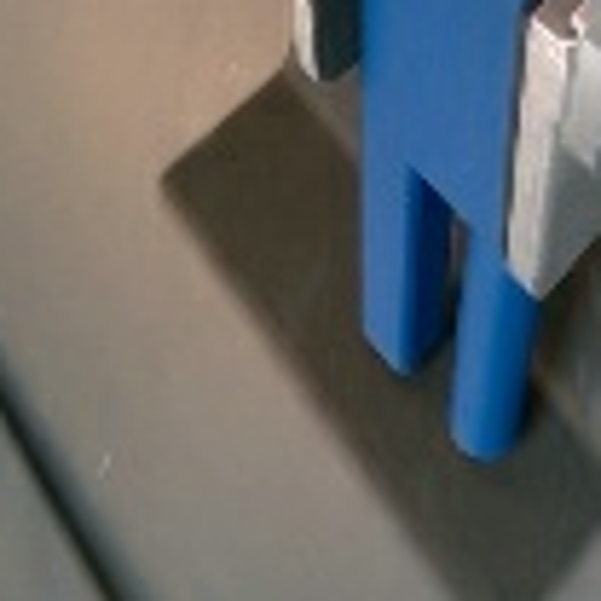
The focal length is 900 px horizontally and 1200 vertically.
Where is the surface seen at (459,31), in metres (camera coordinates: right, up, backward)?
(0.023, 0.029, -0.130)

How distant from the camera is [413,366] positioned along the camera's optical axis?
20.1cm

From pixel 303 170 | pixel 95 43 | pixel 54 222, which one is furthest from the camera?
pixel 54 222

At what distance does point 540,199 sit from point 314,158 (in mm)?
117

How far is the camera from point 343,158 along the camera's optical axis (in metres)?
0.229

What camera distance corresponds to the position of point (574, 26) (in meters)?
0.098

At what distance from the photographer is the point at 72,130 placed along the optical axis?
0.307 meters

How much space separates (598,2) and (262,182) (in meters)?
0.136

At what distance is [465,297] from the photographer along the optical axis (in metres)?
0.166

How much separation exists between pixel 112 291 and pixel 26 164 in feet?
0.171

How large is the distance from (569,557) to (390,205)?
0.070 metres

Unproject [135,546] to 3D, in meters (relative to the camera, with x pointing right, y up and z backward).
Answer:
(-0.054, -0.061, -0.308)

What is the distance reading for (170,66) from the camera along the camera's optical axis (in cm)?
27.6

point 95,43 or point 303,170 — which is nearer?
point 303,170

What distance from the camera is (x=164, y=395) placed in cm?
29.2

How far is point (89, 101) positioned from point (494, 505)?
0.174 m

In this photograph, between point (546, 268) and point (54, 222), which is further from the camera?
point (54, 222)

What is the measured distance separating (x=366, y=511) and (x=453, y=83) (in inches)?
5.04

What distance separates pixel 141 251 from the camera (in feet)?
0.956

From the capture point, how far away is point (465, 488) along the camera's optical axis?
0.636ft

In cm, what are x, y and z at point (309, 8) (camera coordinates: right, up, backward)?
(0.2, 3.4, -14.1)

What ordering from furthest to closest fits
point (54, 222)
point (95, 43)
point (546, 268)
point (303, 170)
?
point (54, 222)
point (95, 43)
point (303, 170)
point (546, 268)

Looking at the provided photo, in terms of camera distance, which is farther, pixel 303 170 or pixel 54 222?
pixel 54 222
